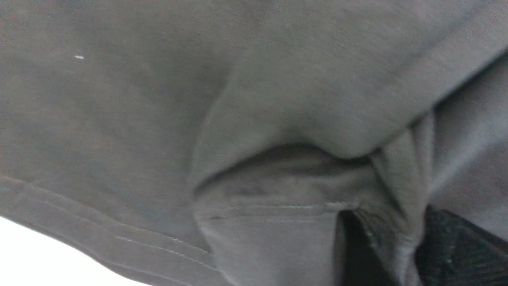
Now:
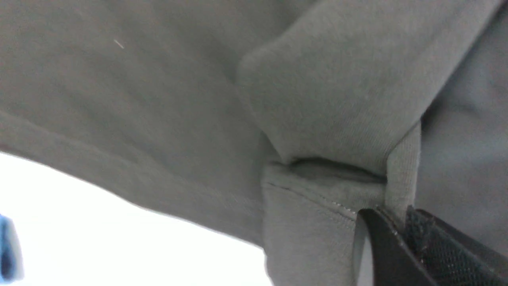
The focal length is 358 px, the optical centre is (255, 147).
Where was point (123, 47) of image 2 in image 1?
[85, 65]
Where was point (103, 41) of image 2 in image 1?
[58, 57]
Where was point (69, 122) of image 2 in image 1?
[16, 162]
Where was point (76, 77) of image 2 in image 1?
[23, 104]
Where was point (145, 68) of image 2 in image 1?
[115, 94]
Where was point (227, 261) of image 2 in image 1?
out of view
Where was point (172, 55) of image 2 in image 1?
[152, 78]
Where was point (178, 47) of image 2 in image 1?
[161, 67]
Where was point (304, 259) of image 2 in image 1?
out of view
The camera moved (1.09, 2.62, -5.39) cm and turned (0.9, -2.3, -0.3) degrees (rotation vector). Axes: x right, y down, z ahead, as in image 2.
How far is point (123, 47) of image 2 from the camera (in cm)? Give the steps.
Same point in image 1: (85, 65)
Lens distortion: small
Without the rotation = (85, 65) rotated by (-0.9, 2.3, 0.3) degrees = (103, 71)
Disparity in y = 71 - 47 = 24 px
Pixels from centre = 71 - 147 = -76 px
Depth = (focal length * move down - pixels from centre * move ahead) / disparity = (358 * 2.62 - (-76) * (-5.39)) / 24 = (937.96 - 409.64) / 24 = 528.32 / 24 = 22.0 cm
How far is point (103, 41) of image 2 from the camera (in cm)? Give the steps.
Same point in image 1: (58, 57)
Lens distortion: small
Without the rotation = (58, 57) rotated by (-0.9, 2.3, 0.3) degrees = (77, 64)
Disparity in x = 77 - 103 = -26 px
Pixels from centre = 77 - 255 = -178 px
Depth = (focal length * move right - pixels from centre * move ahead) / disparity = (358 * 1.09 - (-178) * (-5.39)) / (-26) = (390.22 - 959.42) / (-26) = -569.2 / (-26) = 21.9 cm
